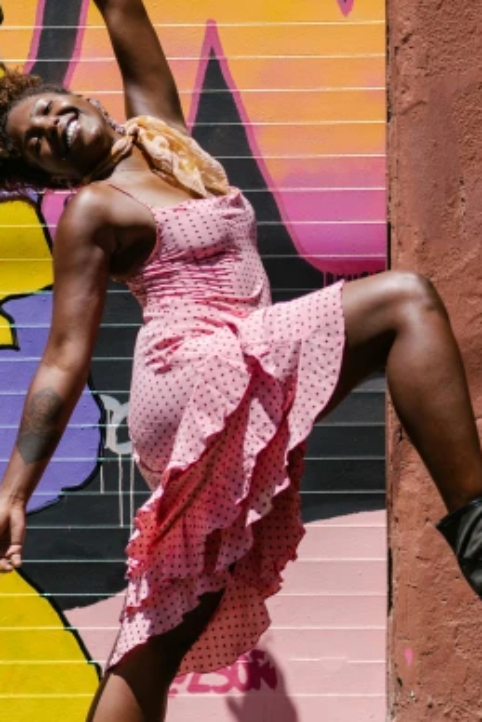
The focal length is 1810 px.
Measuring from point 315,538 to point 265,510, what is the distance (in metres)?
1.03

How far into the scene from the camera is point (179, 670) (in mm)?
3850

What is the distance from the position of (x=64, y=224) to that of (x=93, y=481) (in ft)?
3.81

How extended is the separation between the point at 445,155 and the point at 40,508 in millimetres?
1405

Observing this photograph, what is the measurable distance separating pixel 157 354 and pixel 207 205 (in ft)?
1.16

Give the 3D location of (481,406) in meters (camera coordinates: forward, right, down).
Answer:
(4.32, 0.58, 0.11)

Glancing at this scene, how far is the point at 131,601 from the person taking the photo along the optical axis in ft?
12.3

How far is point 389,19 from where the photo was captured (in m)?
4.68

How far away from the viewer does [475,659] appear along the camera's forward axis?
14.2ft

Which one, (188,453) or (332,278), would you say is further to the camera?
(332,278)

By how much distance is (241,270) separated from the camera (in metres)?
3.88

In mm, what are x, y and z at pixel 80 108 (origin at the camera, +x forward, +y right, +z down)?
(3990, -354, -558)

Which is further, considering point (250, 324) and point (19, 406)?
point (19, 406)

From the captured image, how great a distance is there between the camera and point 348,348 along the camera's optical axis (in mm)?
3586

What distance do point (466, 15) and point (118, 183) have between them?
1123mm

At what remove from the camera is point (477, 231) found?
441 centimetres

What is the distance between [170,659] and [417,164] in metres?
1.47

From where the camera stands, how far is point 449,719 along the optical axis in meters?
4.33

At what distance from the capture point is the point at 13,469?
11.9 ft

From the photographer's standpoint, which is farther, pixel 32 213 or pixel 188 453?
pixel 32 213

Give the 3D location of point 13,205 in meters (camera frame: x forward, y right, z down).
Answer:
(4.86, -0.61, -0.42)
